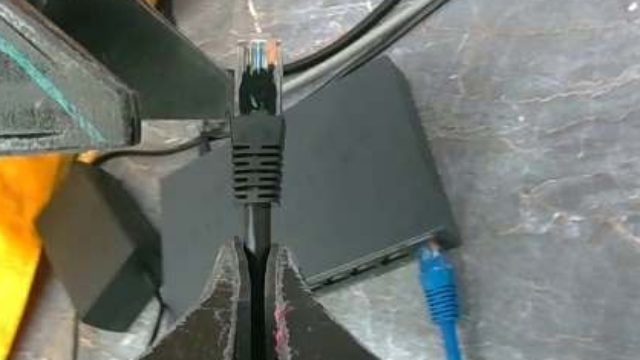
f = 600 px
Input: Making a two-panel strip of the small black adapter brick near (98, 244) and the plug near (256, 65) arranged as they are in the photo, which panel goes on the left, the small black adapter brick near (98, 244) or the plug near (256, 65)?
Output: the small black adapter brick
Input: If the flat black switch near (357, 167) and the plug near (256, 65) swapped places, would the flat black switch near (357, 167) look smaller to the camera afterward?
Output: no
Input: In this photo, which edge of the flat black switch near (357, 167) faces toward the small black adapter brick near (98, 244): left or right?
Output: left
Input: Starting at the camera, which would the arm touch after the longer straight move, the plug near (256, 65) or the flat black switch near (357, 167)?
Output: the flat black switch
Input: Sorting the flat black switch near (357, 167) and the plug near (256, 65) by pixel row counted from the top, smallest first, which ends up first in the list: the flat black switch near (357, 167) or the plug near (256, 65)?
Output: the plug
